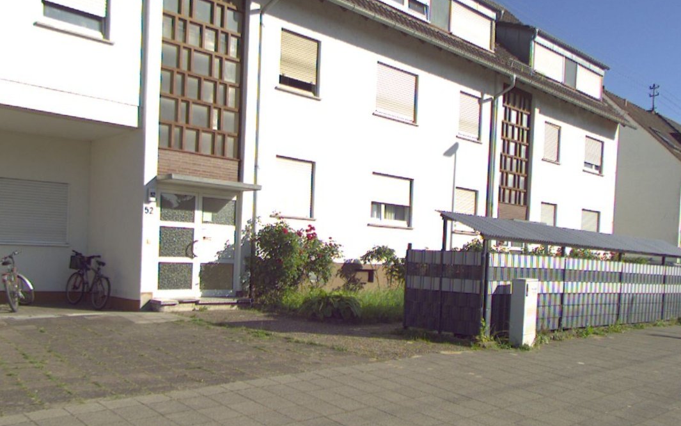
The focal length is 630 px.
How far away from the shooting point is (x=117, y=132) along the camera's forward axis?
12629 mm

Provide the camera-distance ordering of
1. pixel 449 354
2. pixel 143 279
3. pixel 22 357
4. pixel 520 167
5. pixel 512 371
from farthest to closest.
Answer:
pixel 520 167 → pixel 143 279 → pixel 449 354 → pixel 512 371 → pixel 22 357

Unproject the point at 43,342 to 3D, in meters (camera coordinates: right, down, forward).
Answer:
(-3.71, 1.55, 7.58)

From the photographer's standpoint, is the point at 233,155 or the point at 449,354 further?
the point at 233,155

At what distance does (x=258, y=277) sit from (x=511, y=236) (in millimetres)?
5647

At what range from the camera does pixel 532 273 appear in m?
10.4

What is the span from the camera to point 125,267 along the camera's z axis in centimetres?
1211

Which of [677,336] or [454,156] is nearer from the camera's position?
[677,336]

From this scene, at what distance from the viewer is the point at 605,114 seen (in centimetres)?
2645

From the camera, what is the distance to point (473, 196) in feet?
65.4

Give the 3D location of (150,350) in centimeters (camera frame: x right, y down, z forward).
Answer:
(-229, 159, 739)

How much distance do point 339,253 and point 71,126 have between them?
6031mm

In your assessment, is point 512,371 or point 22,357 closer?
point 22,357

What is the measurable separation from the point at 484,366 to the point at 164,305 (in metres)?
6.36

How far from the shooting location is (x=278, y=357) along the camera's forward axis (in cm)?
728

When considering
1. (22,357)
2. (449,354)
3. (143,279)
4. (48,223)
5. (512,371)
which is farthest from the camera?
(48,223)

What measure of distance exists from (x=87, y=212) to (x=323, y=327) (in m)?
6.37

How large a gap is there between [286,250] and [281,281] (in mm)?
706

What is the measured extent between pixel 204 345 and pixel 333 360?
1740mm

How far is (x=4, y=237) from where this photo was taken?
12.3 metres

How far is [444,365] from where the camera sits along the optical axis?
7.42 metres

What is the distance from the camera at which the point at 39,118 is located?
11.4m

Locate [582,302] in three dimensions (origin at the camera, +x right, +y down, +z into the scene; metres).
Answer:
(4.34, 1.56, 11.73)
